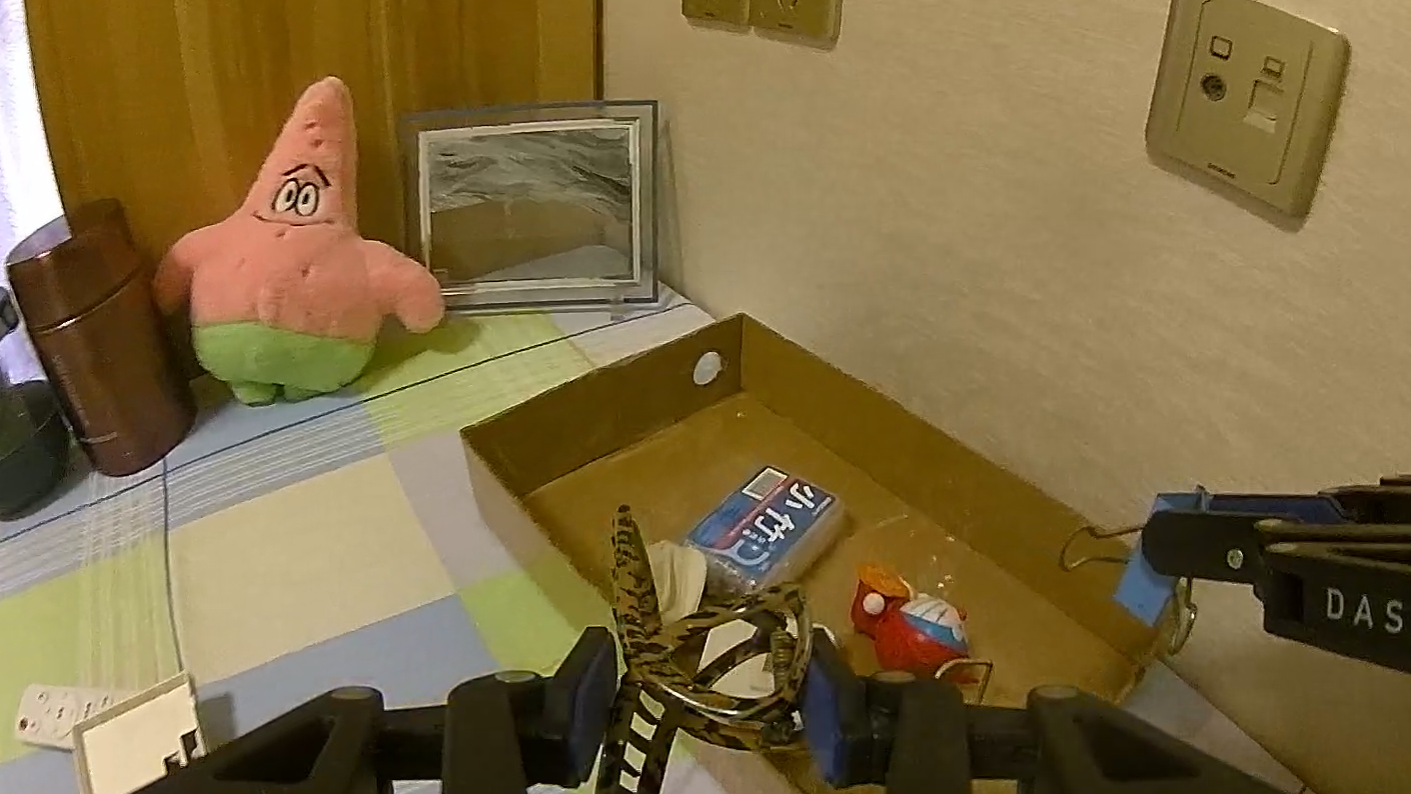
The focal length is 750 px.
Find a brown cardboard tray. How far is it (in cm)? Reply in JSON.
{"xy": [630, 388], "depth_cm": 46.2}
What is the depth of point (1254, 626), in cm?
30.1
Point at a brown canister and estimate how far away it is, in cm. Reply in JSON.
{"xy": [100, 338], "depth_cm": 39.8}
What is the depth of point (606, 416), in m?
0.460
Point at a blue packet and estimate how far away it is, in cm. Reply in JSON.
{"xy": [764, 523], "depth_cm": 38.9}
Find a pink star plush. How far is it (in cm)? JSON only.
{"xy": [295, 258], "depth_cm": 45.5}
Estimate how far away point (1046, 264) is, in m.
0.352
